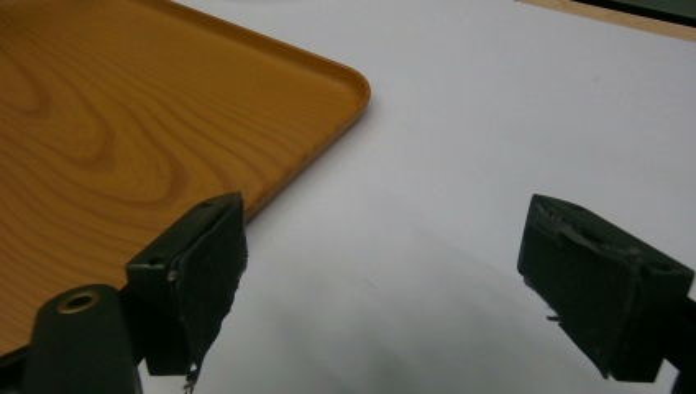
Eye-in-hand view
In this picture, how far from the camera is the surface at [672, 33]?
a. 35 cm
b. 123 cm
c. 53 cm
d. 80 cm
Answer: a.
Which of these two is further from the camera: the tray @ [99, 123], the surface at [558, 291]?
a. the surface at [558, 291]
b. the tray @ [99, 123]
Answer: b.
How far is the surface at [253, 317] from me, looking through this camera?
a. 9 cm
b. 23 cm
c. 14 cm
Answer: c.
What depth would a depth sensor at the camera report for the surface at [440, 327]?
a. 23 cm
b. 36 cm
c. 14 cm
d. 58 cm
Answer: c.
Compute the depth of the surface at [568, 166] in camera coordinates.
a. 39 cm
b. 20 cm
c. 146 cm
d. 76 cm
Answer: b.
how about the surface at [619, 242], is it farther than 20 cm from the camera
a. Yes
b. No
Answer: b.
depth from camera for the surface at [373, 196]
a. 97 cm
b. 56 cm
c. 19 cm
d. 32 cm
Answer: c.
If you stretched a string from the surface at [440, 327] straight to the tray @ [99, 123], how long would it be?
a. 12 cm
b. 22 cm
Answer: b.
